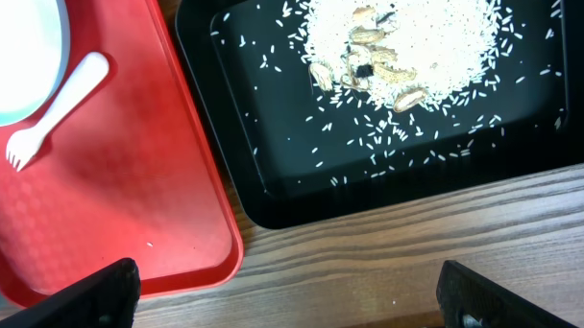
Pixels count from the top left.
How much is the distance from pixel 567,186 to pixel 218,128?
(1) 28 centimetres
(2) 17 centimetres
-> (1) 28 centimetres
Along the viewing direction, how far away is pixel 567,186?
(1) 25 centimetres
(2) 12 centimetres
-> (1) 25 centimetres
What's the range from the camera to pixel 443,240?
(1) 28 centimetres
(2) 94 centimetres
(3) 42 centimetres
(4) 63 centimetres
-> (1) 28 centimetres
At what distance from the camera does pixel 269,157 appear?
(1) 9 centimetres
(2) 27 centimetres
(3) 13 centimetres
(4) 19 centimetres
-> (2) 27 centimetres
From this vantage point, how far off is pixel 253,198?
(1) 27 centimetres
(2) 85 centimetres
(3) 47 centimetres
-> (1) 27 centimetres
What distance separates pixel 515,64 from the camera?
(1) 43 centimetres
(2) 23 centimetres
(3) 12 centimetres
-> (2) 23 centimetres
